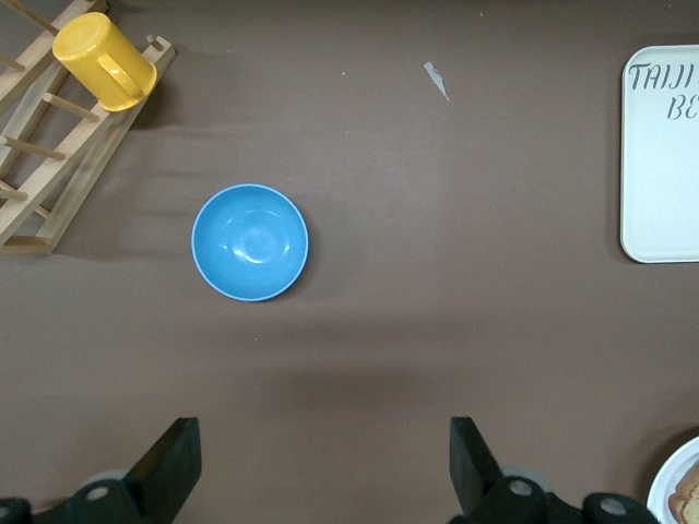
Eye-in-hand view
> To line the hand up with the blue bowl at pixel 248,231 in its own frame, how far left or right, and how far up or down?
left: 120 millimeters, then up: 74 millimeters
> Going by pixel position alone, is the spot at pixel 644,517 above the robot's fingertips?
no
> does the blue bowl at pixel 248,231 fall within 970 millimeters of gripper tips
yes
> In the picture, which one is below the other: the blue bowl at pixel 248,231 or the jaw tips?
the jaw tips
